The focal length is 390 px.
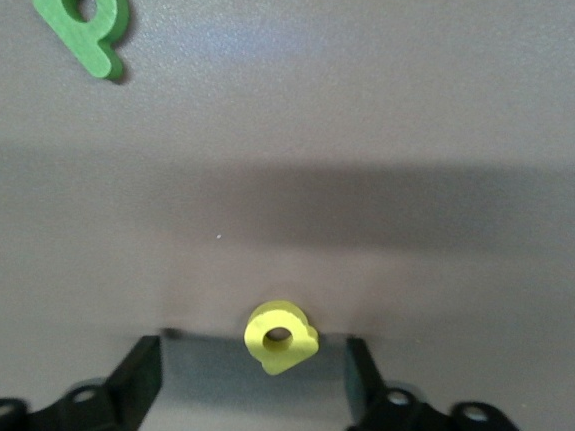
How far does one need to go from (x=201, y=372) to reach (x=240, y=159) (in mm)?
90

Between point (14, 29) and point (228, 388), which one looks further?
point (228, 388)

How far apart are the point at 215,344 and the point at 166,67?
0.107 metres

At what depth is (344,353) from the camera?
0.504ft

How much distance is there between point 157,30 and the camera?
127 mm

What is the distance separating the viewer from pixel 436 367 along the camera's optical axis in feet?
0.504

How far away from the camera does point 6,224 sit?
148mm

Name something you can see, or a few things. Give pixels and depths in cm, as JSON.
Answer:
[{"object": "yellow rounded letter", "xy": [279, 337], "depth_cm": 15.4}, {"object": "green letter", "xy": [85, 16], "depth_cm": 12.6}]

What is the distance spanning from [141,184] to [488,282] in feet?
0.436

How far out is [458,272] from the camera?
0.143m

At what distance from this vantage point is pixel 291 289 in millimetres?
148

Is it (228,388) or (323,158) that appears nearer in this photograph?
(323,158)

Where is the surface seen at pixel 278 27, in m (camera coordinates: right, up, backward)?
(-0.003, 0.061, -0.125)

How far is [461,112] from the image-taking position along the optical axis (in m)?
0.129

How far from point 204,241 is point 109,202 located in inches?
1.51

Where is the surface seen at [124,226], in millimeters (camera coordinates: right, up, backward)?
(-62, -4, -145)

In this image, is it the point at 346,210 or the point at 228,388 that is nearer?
the point at 346,210

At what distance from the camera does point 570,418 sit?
156mm
